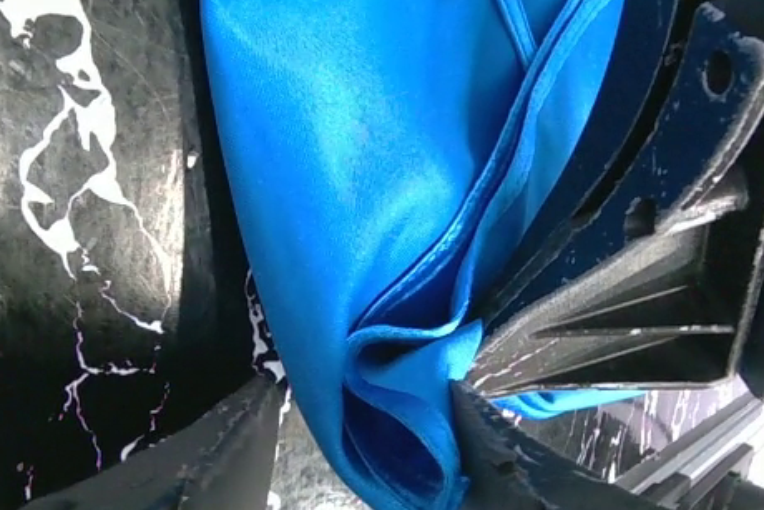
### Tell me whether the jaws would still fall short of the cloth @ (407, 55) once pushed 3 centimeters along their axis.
Yes.

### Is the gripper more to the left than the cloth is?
Yes.

